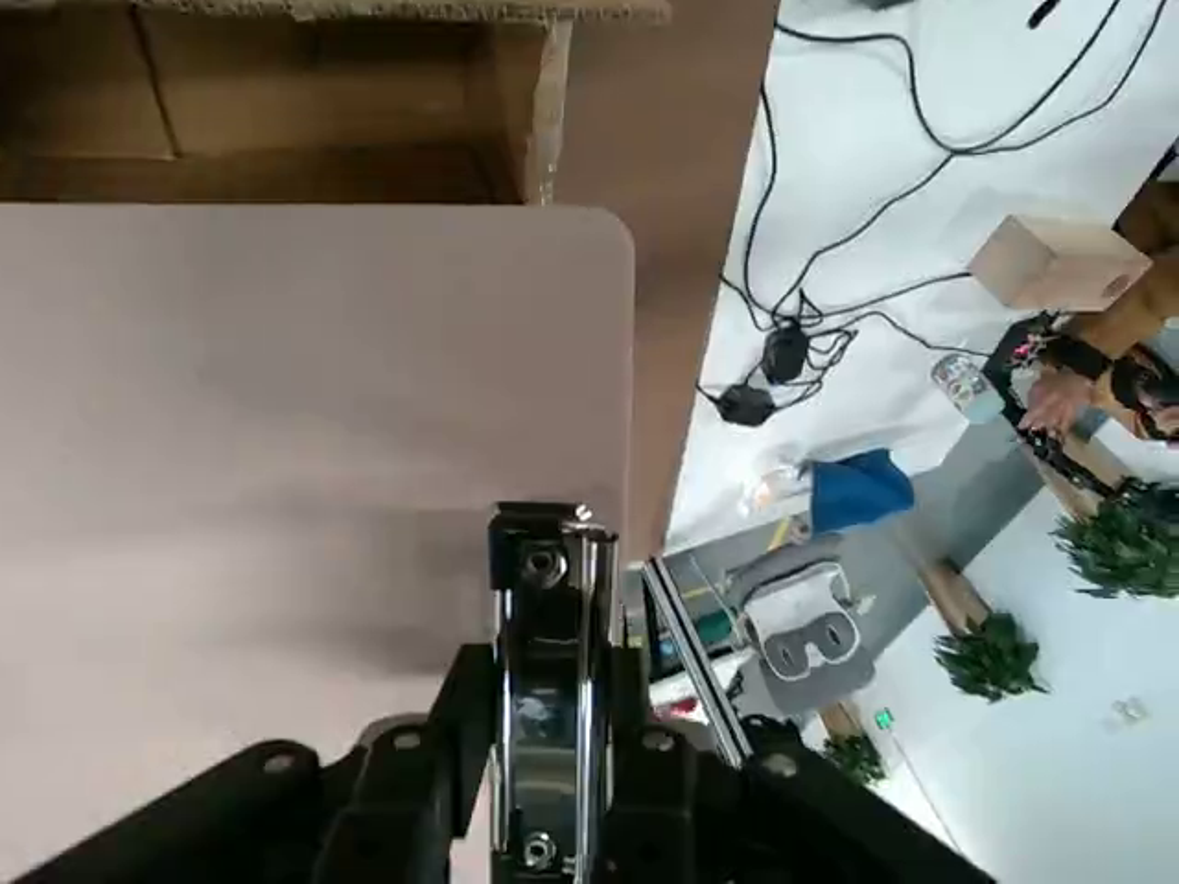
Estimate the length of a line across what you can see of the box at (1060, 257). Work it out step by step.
Actual span ≈ 12.3 cm
Endpoints: (1055, 308), (1064, 221)
Span in pixels = √((1064 - 1055)² + (308 - 221)²) = 87 px
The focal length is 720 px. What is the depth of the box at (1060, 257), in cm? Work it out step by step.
Depth = focal length × actual span / span in pixels = 720 × 12.3 / 87 = 101.8 cm
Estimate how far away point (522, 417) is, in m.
0.163
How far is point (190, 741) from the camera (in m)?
0.170
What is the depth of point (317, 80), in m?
0.534
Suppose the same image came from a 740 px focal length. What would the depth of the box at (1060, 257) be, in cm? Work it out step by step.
Depth = focal length × actual span / span in pixels = 740 × 12.3 / 87 = 104.6 cm
